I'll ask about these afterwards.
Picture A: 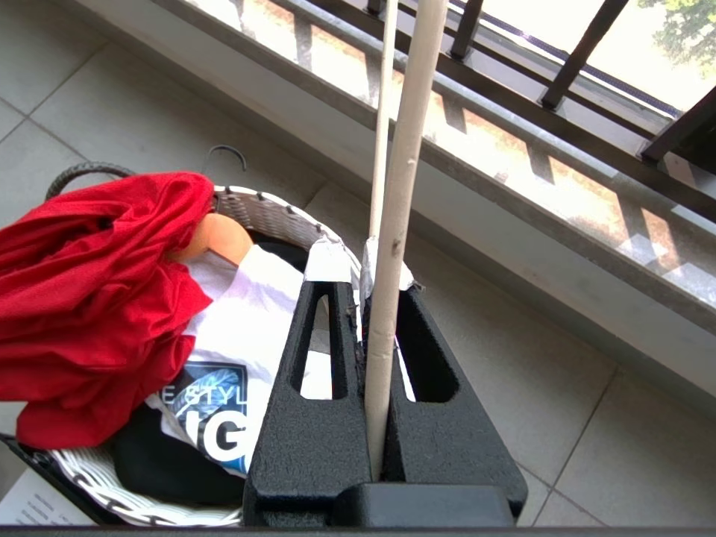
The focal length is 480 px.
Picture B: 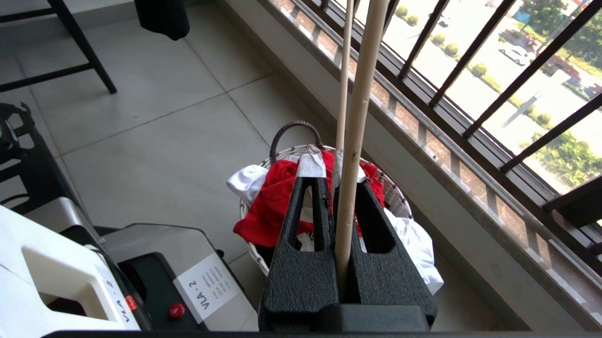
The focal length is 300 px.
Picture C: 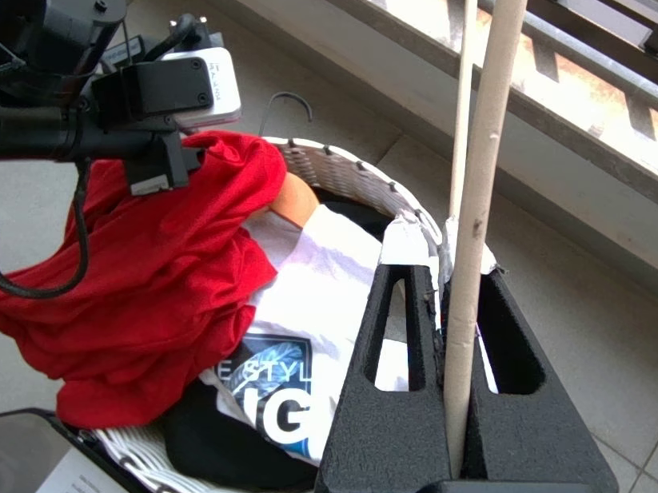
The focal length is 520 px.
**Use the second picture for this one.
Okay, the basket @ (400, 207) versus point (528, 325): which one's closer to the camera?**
the basket @ (400, 207)

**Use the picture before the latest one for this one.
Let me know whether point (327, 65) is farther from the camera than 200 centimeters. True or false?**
false

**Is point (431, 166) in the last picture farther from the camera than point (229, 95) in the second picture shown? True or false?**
false

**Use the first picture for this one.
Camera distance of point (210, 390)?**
45.1 centimeters

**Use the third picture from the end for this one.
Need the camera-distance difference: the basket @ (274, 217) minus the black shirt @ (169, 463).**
9.8 centimeters

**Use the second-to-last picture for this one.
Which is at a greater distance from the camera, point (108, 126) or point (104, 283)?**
point (108, 126)

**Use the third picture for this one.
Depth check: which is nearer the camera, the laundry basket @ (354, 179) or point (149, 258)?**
point (149, 258)

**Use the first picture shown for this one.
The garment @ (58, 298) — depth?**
37.4 centimeters

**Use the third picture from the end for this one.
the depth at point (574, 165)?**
63.2 centimeters

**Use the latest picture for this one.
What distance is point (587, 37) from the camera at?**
54.8 centimeters

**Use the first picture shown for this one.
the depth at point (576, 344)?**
84.0 centimeters

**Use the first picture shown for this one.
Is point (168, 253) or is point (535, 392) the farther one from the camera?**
point (535, 392)

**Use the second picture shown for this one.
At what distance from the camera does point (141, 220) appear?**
90.6 centimeters

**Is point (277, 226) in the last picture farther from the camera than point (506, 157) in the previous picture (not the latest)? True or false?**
false

